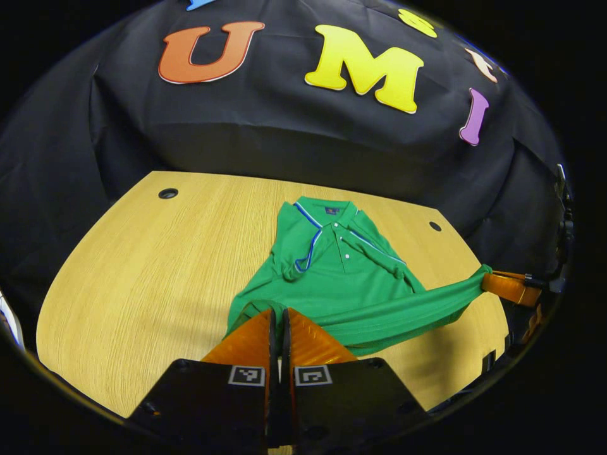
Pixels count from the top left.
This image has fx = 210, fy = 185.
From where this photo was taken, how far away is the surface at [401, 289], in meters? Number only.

0.318

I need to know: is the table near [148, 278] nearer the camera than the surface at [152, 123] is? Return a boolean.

true

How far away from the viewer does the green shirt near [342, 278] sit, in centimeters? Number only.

32.0

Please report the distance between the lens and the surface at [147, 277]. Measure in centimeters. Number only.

23.3

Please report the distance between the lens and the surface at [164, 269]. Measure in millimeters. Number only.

256

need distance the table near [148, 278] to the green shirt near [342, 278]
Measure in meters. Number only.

0.312

